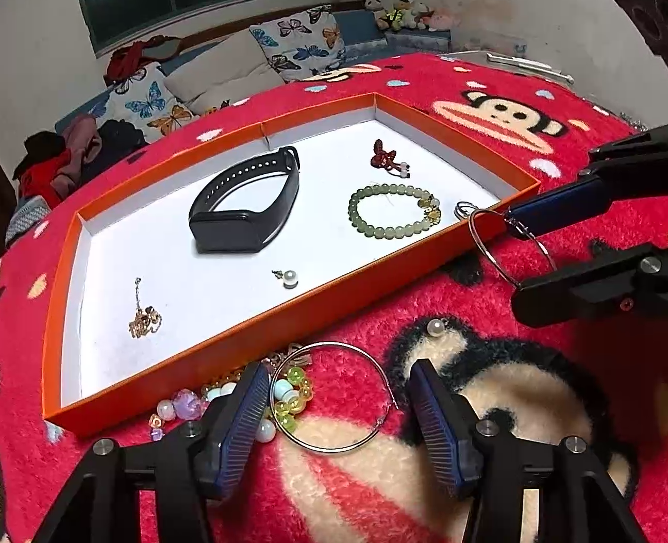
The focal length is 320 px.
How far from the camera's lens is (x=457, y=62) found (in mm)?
468

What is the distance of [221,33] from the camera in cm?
154.5

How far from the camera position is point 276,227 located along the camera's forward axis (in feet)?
0.61

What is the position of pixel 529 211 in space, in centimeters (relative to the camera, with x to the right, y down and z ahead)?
(8.9, -2.8, 12.3)

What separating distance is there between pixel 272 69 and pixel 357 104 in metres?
1.63

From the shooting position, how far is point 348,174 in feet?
0.74

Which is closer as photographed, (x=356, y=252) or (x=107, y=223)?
(x=356, y=252)

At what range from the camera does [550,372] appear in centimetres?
11.3

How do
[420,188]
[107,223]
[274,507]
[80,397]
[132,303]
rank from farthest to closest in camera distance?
[107,223]
[420,188]
[132,303]
[80,397]
[274,507]

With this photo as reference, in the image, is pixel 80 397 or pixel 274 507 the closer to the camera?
pixel 274 507

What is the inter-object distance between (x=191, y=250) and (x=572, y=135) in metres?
0.40

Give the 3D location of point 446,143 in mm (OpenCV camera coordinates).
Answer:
(86, -99, 219)

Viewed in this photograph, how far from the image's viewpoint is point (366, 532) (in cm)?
8.4

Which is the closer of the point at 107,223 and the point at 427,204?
the point at 427,204

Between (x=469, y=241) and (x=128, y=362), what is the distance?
7.62 inches

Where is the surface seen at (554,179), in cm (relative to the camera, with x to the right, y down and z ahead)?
(18.7, -8.1, 21.3)

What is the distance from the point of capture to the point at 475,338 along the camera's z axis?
0.13 metres

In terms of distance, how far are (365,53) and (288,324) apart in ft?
7.61

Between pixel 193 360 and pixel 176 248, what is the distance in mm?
108

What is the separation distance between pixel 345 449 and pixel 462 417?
5.1 cm

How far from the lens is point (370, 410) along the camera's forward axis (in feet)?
0.38

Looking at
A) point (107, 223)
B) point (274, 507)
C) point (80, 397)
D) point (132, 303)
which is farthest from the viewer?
point (107, 223)

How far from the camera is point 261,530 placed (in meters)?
0.09
